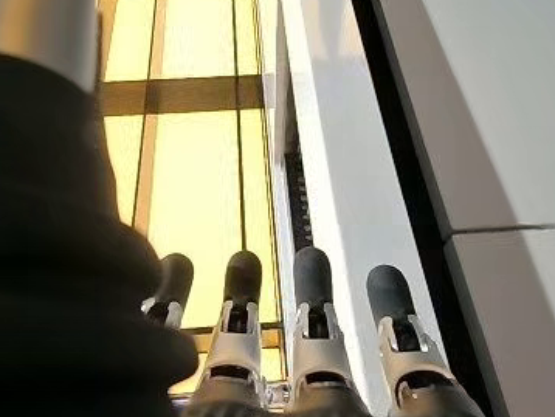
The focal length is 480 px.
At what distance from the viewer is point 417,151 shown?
0.339 metres

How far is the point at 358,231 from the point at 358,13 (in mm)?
245

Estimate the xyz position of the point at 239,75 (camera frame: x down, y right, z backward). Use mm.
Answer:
(-317, -89, -1114)

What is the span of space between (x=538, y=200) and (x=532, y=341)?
0.308 ft

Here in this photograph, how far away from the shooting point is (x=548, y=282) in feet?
0.950

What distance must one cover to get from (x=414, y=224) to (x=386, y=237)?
0.123ft

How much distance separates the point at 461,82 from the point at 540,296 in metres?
0.169

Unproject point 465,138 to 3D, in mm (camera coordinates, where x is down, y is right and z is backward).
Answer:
(-50, 133, -343)

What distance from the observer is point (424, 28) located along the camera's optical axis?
0.402 meters

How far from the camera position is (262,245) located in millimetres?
936

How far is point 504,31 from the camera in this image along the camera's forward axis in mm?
400

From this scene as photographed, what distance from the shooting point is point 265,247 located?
93.4 cm

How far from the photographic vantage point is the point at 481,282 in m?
0.289

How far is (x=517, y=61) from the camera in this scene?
382 millimetres

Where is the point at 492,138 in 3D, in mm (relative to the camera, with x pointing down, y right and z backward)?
(-50, 150, -343)

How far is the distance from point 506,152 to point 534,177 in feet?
0.078

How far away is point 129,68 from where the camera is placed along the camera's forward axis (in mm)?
1134

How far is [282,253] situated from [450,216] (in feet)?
1.806
